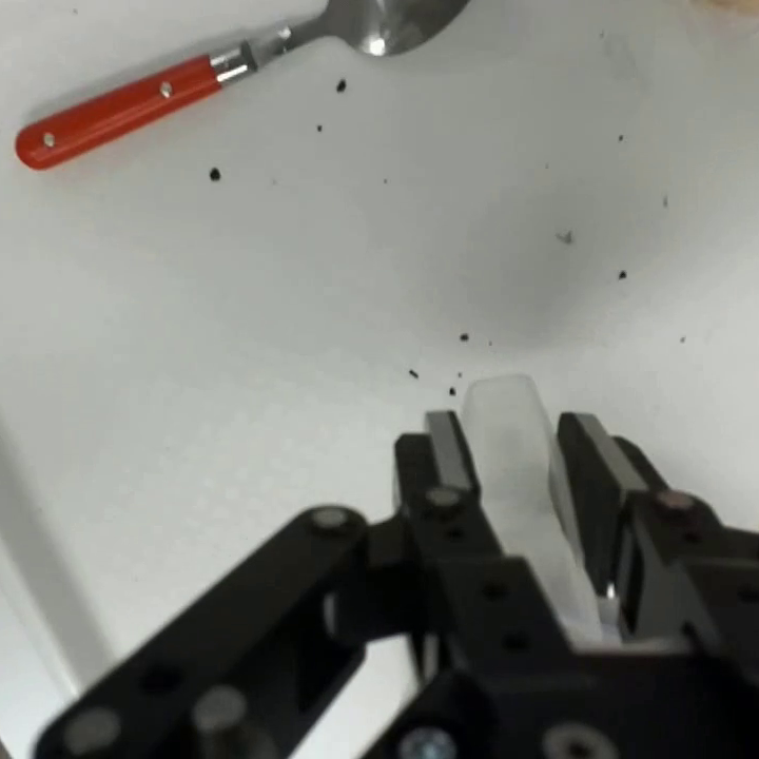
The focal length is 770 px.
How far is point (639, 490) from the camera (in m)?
0.13
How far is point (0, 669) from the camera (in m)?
0.40
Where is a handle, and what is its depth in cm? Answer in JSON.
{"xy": [142, 101], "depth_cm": 29.5}
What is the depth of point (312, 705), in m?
0.11
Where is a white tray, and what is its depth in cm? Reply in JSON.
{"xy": [148, 328], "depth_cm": 33.3}
